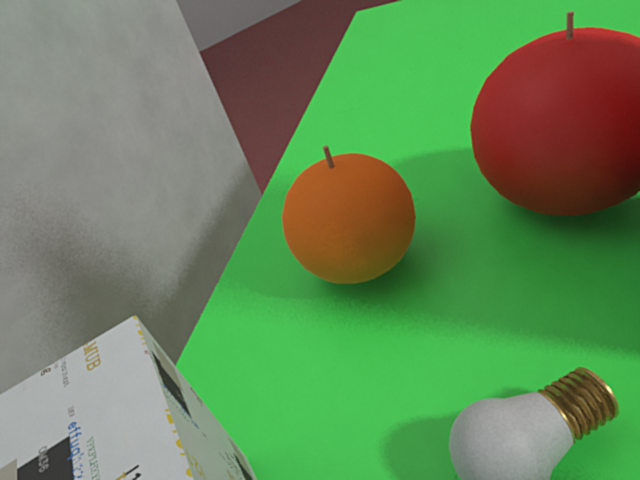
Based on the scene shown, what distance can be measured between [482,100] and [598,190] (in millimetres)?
60

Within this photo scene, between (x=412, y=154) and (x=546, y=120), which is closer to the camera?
(x=546, y=120)

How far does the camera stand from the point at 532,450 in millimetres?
128

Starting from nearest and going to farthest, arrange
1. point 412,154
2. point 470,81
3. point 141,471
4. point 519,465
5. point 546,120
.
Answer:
point 141,471
point 519,465
point 546,120
point 412,154
point 470,81

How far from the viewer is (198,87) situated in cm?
69.4

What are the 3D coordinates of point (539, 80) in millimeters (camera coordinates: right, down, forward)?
(84, -61, 185)

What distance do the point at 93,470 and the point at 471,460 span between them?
0.095 m

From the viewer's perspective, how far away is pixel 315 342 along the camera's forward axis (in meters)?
0.211

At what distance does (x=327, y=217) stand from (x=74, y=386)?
0.111 meters

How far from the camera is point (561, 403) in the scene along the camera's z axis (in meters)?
0.138

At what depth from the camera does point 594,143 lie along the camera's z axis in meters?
0.178

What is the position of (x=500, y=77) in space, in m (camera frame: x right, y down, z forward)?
(0.075, -0.068, 0.201)

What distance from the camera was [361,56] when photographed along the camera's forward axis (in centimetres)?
47.5

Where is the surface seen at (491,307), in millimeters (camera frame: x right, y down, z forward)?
(70, 28, 198)

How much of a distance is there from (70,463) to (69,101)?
46.7cm

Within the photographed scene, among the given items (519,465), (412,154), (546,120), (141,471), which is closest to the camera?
(141,471)

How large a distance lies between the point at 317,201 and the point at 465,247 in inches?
3.10

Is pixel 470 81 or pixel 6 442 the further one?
pixel 470 81

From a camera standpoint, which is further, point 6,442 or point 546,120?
point 546,120

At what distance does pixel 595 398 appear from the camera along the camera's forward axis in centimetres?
13.7

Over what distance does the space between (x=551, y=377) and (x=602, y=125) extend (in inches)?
3.65

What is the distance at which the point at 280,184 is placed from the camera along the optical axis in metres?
0.327

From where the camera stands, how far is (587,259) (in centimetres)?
20.2
